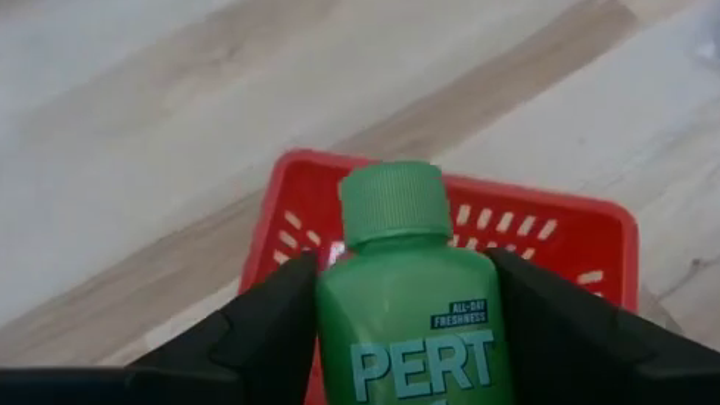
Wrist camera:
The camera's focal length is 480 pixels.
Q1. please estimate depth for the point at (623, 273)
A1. Approx. 13.7 centimeters

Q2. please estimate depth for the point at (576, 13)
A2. Approx. 23.2 centimeters

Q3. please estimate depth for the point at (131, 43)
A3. Approx. 24.8 centimeters

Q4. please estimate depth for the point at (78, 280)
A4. Approx. 21.1 centimeters

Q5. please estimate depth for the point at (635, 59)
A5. Approx. 22.2 centimeters

